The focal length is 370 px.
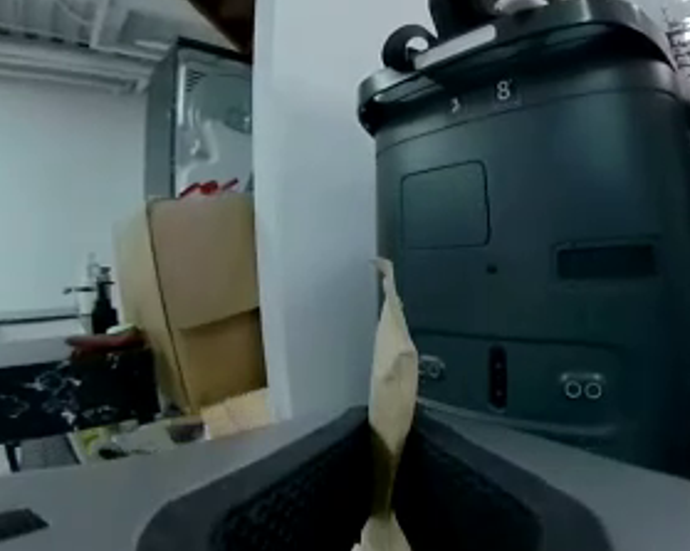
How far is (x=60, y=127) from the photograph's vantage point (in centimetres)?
242.3

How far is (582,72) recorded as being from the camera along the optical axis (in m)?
0.373

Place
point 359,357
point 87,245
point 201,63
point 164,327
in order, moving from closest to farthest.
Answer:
point 164,327 → point 359,357 → point 201,63 → point 87,245

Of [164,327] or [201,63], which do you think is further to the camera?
[201,63]

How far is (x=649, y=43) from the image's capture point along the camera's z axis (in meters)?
0.315

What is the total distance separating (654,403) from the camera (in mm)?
359

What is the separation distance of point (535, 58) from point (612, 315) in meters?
0.344

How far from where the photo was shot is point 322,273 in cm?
79.2

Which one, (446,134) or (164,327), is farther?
(164,327)

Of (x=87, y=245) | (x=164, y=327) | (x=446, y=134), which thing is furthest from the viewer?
(x=87, y=245)

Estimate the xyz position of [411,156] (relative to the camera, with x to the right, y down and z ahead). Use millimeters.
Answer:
(106, -190, 572)

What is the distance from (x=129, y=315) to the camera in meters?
0.971

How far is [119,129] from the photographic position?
8.972 ft

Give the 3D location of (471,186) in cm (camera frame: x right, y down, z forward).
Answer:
(17.7, -12.4, 49.6)

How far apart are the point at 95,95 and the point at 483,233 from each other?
331.7 centimetres

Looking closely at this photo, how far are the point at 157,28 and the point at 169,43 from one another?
14.5 centimetres

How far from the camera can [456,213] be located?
51.9cm

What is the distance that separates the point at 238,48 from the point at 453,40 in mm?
2149

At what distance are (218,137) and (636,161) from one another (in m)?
1.493

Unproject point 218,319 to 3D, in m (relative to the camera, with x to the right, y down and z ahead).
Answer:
(-0.261, 0.094, 0.773)

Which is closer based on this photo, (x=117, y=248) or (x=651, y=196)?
(x=651, y=196)

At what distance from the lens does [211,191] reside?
3.718 ft

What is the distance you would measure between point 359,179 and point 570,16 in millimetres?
582
